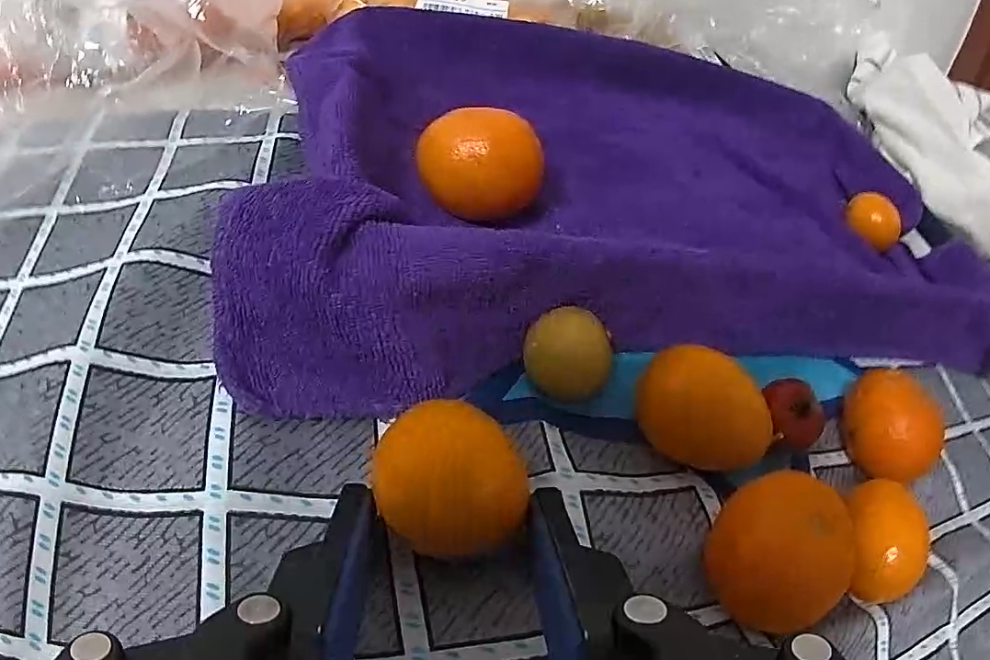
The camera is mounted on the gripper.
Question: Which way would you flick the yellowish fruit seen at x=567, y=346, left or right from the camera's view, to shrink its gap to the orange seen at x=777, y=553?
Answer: right

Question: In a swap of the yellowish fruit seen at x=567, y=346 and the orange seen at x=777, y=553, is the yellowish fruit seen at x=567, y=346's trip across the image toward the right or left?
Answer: right

